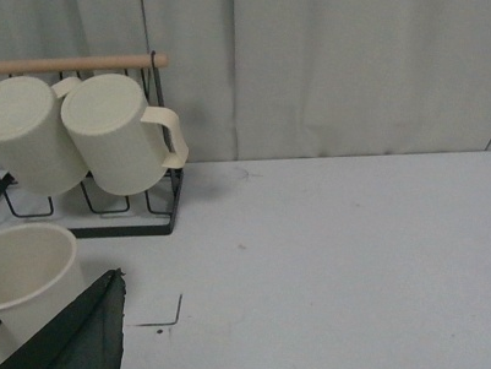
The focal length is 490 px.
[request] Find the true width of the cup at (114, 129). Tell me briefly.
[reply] 9 cm, roughly.
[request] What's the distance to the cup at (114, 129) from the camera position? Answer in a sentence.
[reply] I'd say 42 cm.
